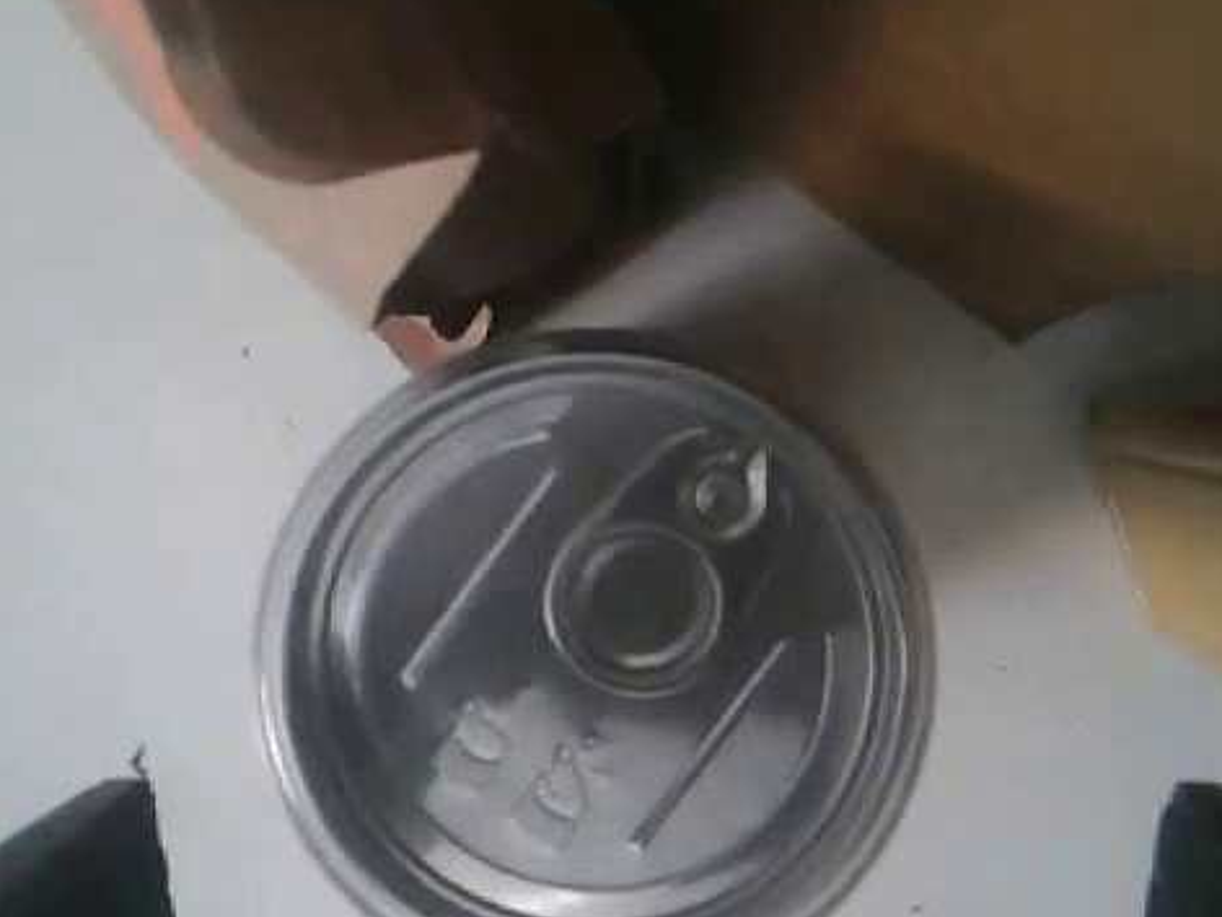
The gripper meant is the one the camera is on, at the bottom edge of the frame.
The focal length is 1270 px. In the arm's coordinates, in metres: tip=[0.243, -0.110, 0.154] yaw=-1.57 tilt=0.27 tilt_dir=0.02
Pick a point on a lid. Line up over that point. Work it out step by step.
Lid: pixel (594, 659)
Where the gripper would land: (665, 779)
Offset right in the picture ≈ -0.009 m
Offset up in the picture ≈ 0.014 m
Picture right, in the arm's axes = (cos(yaw), sin(yaw)) = (cos(-1.57), sin(-1.57)) = (0.001, -1.000)
Picture up, in the arm's axes = (-sin(yaw), cos(yaw)) = (1.000, 0.001)
Move = offset right × picture right + offset up × picture up = -0.009 × (0.001, -1.000) + 0.014 × (1.000, 0.001) = (0.014, 0.009) m
Goal = tip + move = (0.243, -0.110) + (0.014, 0.009) = (0.257, -0.101) m
Distance to move = √(0.014² + 0.009²) = 0.017 m
Lined up already (within 0.02 m)? 0.017 < 0.02, so yes
